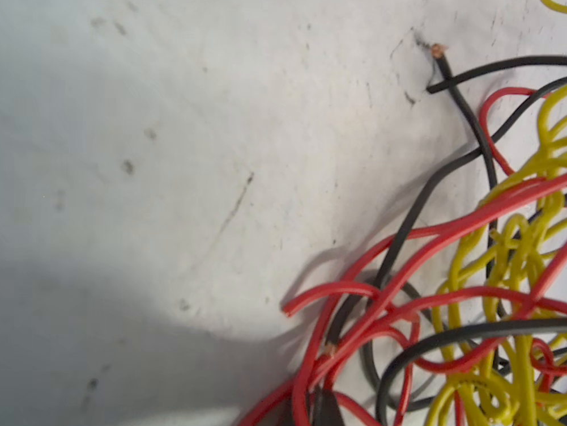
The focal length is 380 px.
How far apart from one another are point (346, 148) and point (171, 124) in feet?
0.15

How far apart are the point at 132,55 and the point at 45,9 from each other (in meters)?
0.01

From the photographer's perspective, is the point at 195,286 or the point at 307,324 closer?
the point at 195,286

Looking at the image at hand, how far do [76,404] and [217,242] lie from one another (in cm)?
3.4

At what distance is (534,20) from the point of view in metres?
0.17

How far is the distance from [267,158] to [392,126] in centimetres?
4.6

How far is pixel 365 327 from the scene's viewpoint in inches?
4.00

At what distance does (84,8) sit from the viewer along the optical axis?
0.06 m

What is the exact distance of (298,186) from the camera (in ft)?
0.29

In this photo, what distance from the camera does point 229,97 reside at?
74mm

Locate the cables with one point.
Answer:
(544, 286)

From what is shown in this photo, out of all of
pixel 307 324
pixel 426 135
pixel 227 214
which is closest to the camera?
pixel 227 214

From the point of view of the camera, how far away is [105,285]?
6.6 centimetres

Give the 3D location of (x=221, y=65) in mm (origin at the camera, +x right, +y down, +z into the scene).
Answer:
(-11, -26, 71)

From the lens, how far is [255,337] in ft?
0.30

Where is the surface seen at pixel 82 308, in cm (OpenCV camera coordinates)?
(-3.2, 1.4, 6.5)

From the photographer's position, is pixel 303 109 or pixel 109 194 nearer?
pixel 109 194

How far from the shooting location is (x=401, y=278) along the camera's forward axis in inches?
3.93
